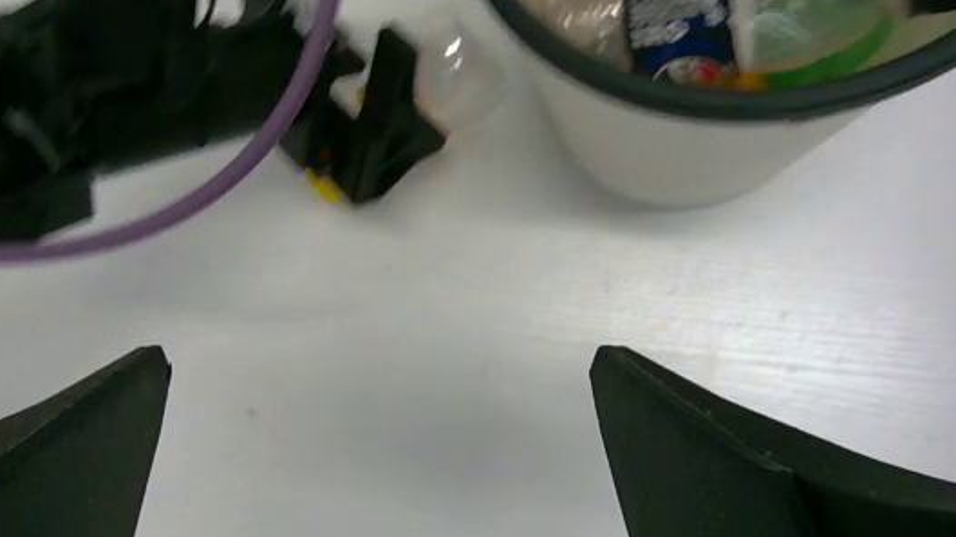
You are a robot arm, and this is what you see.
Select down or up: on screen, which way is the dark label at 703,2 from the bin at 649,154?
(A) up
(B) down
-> A
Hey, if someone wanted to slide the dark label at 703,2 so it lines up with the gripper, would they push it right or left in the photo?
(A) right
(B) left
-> B
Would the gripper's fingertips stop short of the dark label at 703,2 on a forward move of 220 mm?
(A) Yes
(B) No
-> B
